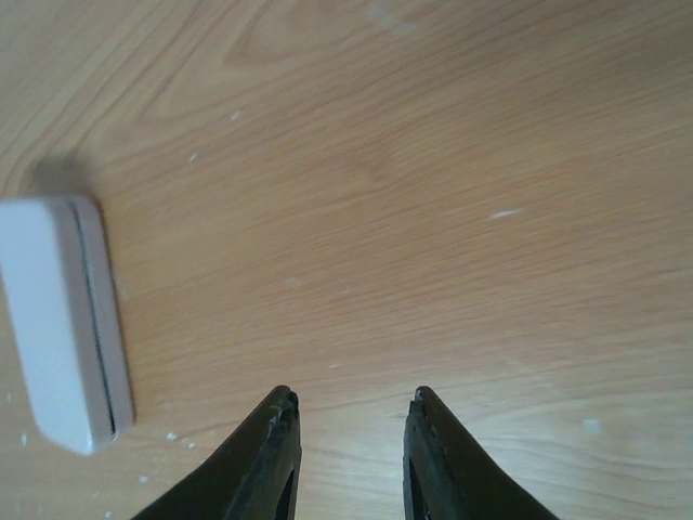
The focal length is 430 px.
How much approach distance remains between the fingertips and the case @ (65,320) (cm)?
~13.2 centimetres

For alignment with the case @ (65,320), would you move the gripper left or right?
left

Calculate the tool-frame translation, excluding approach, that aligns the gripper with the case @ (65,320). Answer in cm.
left: 17.1 centimetres and down: 7.6 centimetres

